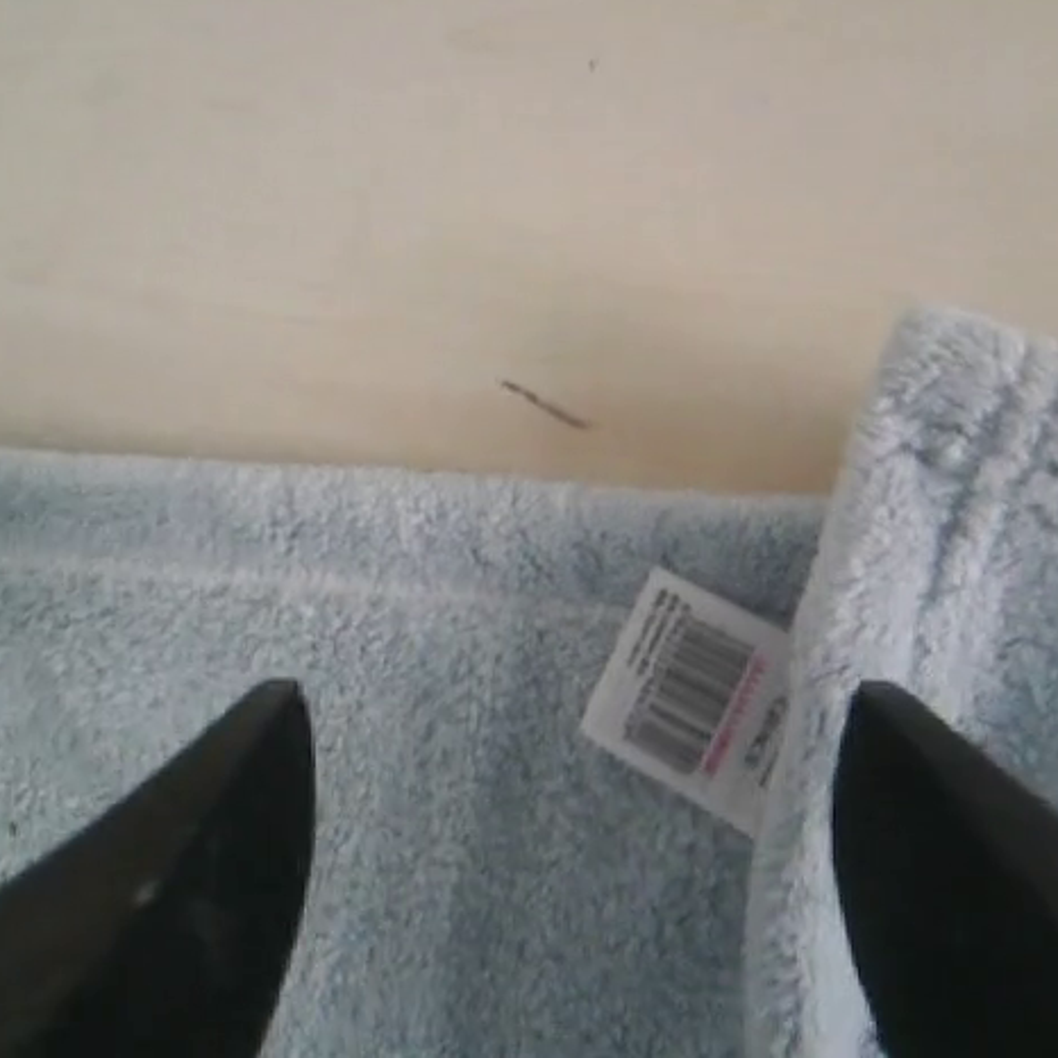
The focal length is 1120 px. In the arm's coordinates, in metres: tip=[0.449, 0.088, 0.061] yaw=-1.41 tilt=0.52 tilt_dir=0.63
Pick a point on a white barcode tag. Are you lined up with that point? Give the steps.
White barcode tag: at (686, 704)
Where the gripper would land: (671, 704)
Error right in the image: about 0.003 m
Error up in the image: about 0.001 m
Image right, in the arm's axes = (cos(yaw), sin(yaw)) = (cos(-1.41), sin(-1.41)) = (0.160, -0.987)
Image up, in the arm's axes = (-sin(yaw), cos(yaw)) = (0.987, 0.160)
Move = error right * image right + error up * image up = 0.003 * (0.160, -0.987) + 0.001 * (0.987, 0.160) = (0.001, -0.003) m
Goal = tip + move = (0.449, 0.088) + (0.001, -0.003) = (0.450, 0.085) m
Length of the move = sqrt(0.001^2 + (-0.003)^2) = 0.003 m
Lined up (within 0.02 m)? 0.003 < 0.02, so yes
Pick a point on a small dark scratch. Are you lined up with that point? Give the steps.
Small dark scratch: at (509, 387)
Where the gripper would land: (671, 704)
Error right in the image: about -0.029 m
Error up in the image: about 0.053 m
Image right, in the arm's axes = (cos(yaw), sin(yaw)) = (cos(-1.41), sin(-1.41)) = (0.160, -0.987)
Image up, in the arm's axes = (-sin(yaw), cos(yaw)) = (0.987, 0.160)
Move = error right * image right + error up * image up = -0.029 * (0.160, -0.987) + 0.053 * (0.987, 0.160) = (0.048, 0.037) m
Goal = tip + move = (0.449, 0.088) + (0.048, 0.037) = (0.497, 0.125) m
Length of the move = sqrt(0.048^2 + 0.037^2) = 0.061 m
Lined up (within 0.02 m)? 0.061 >= 0.02, so no
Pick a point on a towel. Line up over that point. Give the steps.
Towel: at (14, 659)
Where the gripper would land: (671, 704)
Error right in the image: about -0.123 m
Error up in the image: about 0.004 m
Image right, in the arm's axes = (cos(yaw), sin(yaw)) = (cos(-1.41), sin(-1.41)) = (0.160, -0.987)
Image up, in the arm's axes = (-sin(yaw), cos(yaw)) = (0.987, 0.160)
Move = error right * image right + error up * image up = -0.123 * (0.160, -0.987) + 0.004 * (0.987, 0.160) = (-0.016, 0.122) m
Goal = tip + move = (0.449, 0.088) + (-0.016, 0.122) = (0.433, 0.210) m
Length of the move = sqrt((-0.016)^2 + 0.122^2) = 0.123 m
Already lined up (within 0.02 m)? 0.123 >= 0.02, so no
